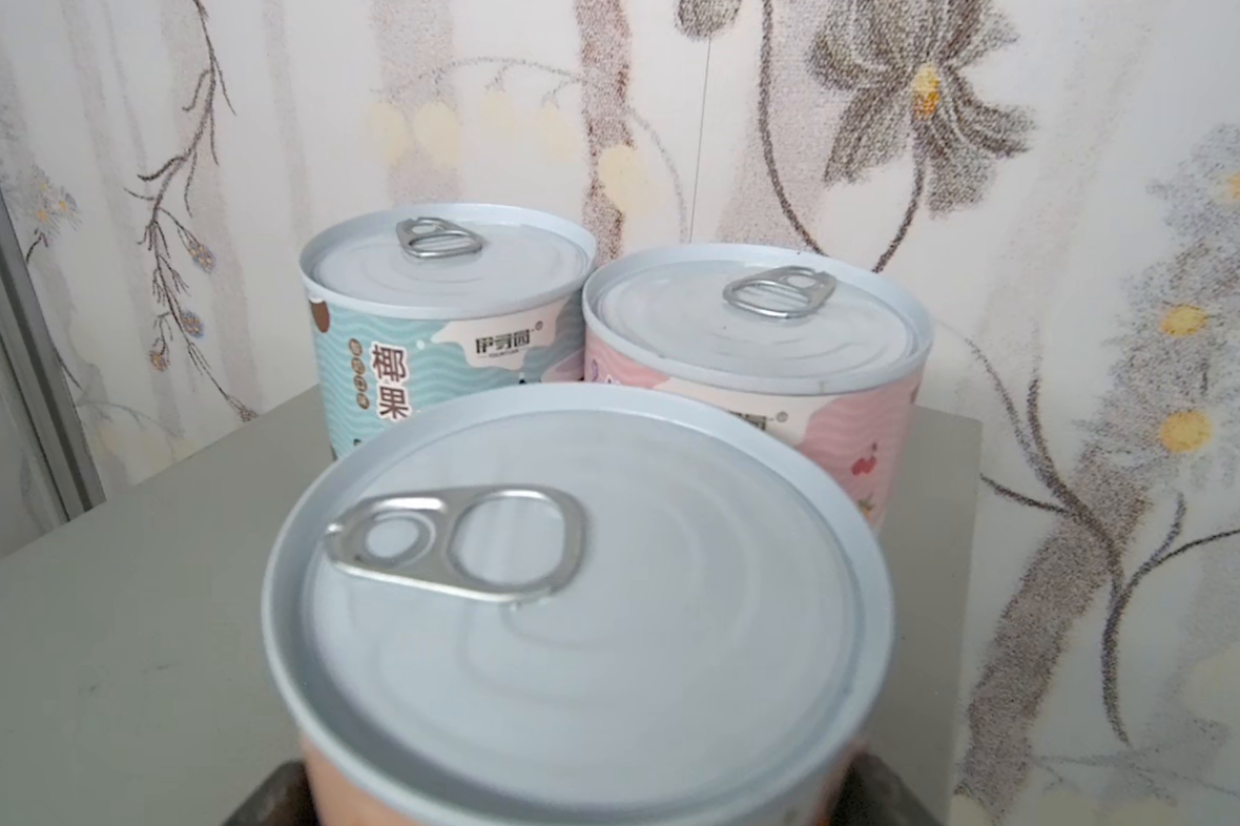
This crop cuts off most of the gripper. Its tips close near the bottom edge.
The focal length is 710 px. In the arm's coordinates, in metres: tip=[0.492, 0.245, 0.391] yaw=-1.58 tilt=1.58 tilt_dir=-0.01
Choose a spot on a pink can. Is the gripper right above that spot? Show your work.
Pink can: pixel (782, 335)
Spot straight below the gripper: (566, 802)
Error right in the image ≈ 0.044 m
Error up in the image ≈ 0.074 m
Image right, in the arm's axes = (cos(yaw), sin(yaw)) = (cos(-1.58), sin(-1.58)) = (-0.009, -1.000)
Image up, in the arm's axes = (-sin(yaw), cos(yaw)) = (1.000, -0.009)
Move = error right · image right + error up · image up = 0.044 · (-0.009, -1.000) + 0.074 · (1.000, -0.009) = (0.074, -0.045) m
Target = tip + move = (0.492, 0.245) + (0.074, -0.045) = (0.566, 0.200) m
Distance to move = √(0.074² + (-0.045)²) = 0.087 m
Lined up (within 0.02 m)? 0.087 ≥ 0.02, so no
